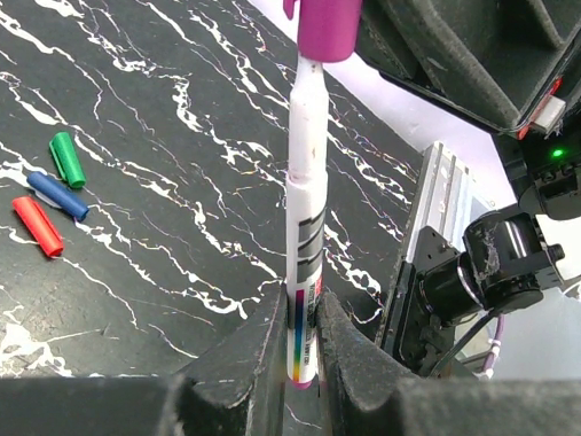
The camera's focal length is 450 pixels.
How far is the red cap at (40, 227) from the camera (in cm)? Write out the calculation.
True span ≈ 4.4 cm
Opposite edges: (20, 198), (60, 254)
Span in pixels = √((60 − 20)² + (254 − 198)²) = 69 px
Distance from the camera = focal length × true span / span in pixels = 450 × 4.4 / 69 = 28.7 cm
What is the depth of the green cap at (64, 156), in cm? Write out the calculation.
True span ≈ 4.3 cm
Opposite edges: (57, 134), (76, 188)
Span in pixels = √((76 − 57)² + (188 − 134)²) = 57 px
Distance from the camera = focal length × true span / span in pixels = 450 × 4.3 / 57 = 33.9 cm
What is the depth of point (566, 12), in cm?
11.7
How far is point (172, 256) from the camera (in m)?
0.343
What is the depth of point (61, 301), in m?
0.282
